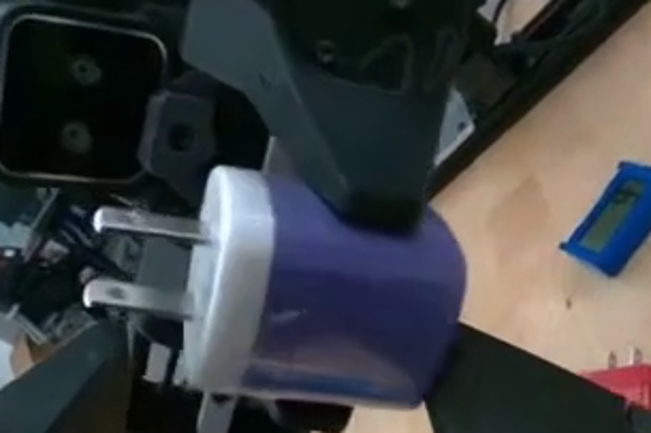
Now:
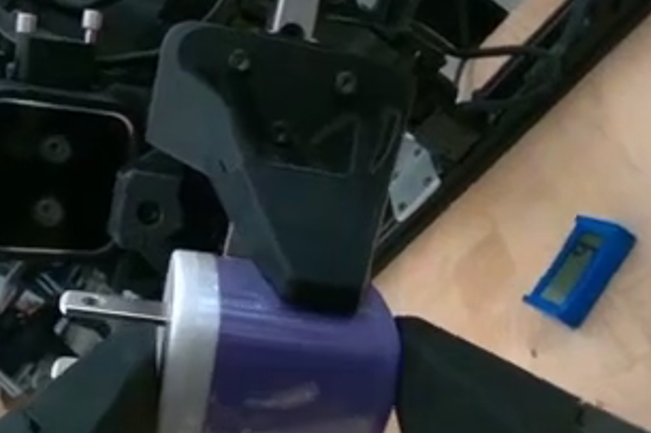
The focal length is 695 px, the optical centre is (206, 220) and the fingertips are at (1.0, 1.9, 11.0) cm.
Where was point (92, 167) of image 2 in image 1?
[122, 97]
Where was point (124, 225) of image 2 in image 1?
[156, 151]
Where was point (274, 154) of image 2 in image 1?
[320, 70]
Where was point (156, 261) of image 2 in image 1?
[188, 191]
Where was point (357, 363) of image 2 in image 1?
[417, 285]
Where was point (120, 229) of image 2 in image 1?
[151, 156]
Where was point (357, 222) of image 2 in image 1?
[415, 137]
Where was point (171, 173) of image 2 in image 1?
[206, 97]
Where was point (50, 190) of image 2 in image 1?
[77, 115]
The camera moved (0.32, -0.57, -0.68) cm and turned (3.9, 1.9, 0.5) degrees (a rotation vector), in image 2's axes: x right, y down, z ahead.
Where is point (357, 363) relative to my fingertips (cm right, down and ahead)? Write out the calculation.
Match in image 1: (417, 285)
Lens distortion: small
Corrected for the turn = (417, 285) rotated by (-3.9, -1.9, -0.5) degrees = (395, 331)
Shift in x = 395 - 357 = 38 px
Pixels from centre = 395 - 206 = 189 px
Depth = (focal length × move right - pixels from centre × move ahead) / shift = (695 × 0.32 - 189 × (-0.68)) / 38 = (222.4 - (-128.52)) / 38 = 350.92 / 38 = 9.2 cm
Right of the camera = (x - centre x) × depth / focal length = (357 - 206) × 9.2 / 695 = 2.0 cm
Down from the camera = (y - centre y) × depth / focal length = (363 - 220) × 9.2 / 695 = 1.9 cm
Offset = (right, down, depth) - fingertips = (2.0, 1.9, 9.2) - (1.0, 1.9, 11.0) = (1.0, 0.0, -1.8) cm
Between the fingers? yes
